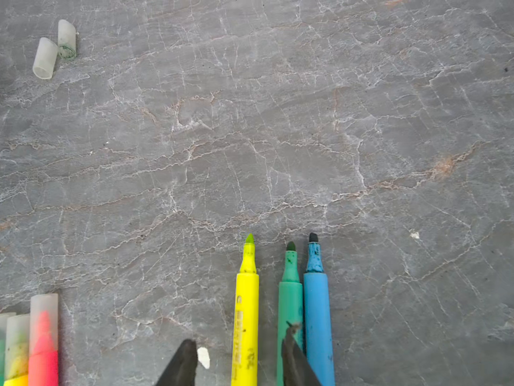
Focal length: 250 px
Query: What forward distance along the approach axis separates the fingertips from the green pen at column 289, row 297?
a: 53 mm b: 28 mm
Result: a
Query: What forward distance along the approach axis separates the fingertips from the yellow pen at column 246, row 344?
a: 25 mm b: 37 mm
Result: b
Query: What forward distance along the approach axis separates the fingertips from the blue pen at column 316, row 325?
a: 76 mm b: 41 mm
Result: b
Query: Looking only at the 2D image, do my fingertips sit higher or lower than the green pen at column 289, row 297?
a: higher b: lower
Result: b
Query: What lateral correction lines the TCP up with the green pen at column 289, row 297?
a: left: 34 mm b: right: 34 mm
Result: b
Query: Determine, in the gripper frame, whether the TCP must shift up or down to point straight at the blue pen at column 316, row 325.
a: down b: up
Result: a
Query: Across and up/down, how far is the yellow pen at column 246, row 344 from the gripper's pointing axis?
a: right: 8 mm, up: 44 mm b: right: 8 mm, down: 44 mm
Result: b
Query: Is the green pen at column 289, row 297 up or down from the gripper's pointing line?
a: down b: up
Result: a
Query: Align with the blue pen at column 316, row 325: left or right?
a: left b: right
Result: b
